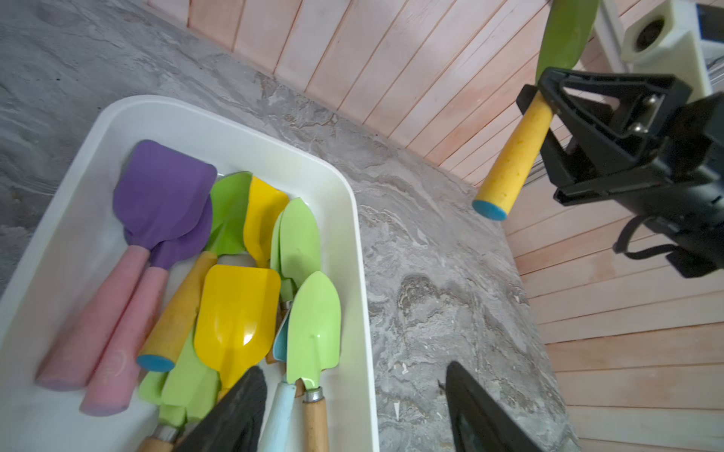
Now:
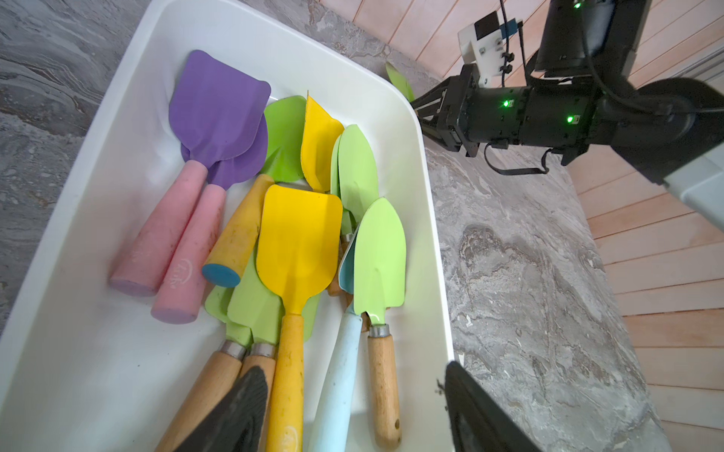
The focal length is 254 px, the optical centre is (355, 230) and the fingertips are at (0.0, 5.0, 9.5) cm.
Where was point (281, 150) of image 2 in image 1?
[225, 225]
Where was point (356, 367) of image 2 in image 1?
[287, 436]
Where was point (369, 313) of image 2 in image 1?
[303, 379]
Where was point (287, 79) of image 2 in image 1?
[234, 158]
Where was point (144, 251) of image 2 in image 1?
[77, 347]
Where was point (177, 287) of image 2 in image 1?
[108, 380]
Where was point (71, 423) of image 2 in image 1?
out of view
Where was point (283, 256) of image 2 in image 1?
[222, 331]
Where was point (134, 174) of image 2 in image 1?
[74, 267]
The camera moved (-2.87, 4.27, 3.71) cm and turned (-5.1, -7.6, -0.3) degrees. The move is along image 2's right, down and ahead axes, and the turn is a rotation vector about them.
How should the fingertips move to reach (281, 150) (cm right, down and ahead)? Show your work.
In image 1: (225, 225)
Lens distortion: small, but non-square pixels can throw off triangulation
Estimated depth ≈ 25.2 cm
Right of the camera ≈ -7.4 cm
Down from the camera ≈ -7.5 cm
From the fingertips = (right, down, depth) - fingertips = (-7.4, -7.5, 25.2) - (0.0, 5.0, 9.5) = (-7.4, -12.5, 15.7) cm
Between the fingers? no
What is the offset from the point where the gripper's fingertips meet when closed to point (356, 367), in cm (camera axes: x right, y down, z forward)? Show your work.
In image 1: (287, 436)
Lens distortion: small
With the camera's turn undone = (287, 436) rotated by (5.1, 7.6, 0.3) degrees = (324, 396)
Shift in x = 324 - 356 = -32 px
Pixels from centre = 324 - 355 = -31 px
Depth = (focal length × move right - pixels from centre × move ahead) / shift = (254 × (-2.87) - (-31) × 3.71) / (-32) = (-728.98 - (-115.01)) / (-32) = -613.97 / (-32) = 19.2 cm
Right of the camera ≈ 0.1 cm
Down from the camera ≈ 9.7 cm
From the fingertips = (right, down, depth) - fingertips = (0.1, 9.7, 19.2) - (0.0, 5.0, 9.5) = (0.1, 4.7, 9.7) cm
Between the fingers? no
